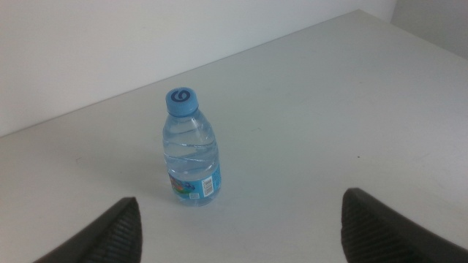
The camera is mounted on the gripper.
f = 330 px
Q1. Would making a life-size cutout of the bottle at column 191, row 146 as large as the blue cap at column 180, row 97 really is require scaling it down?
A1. Yes

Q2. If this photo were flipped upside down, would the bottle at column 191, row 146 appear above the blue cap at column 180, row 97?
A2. Yes

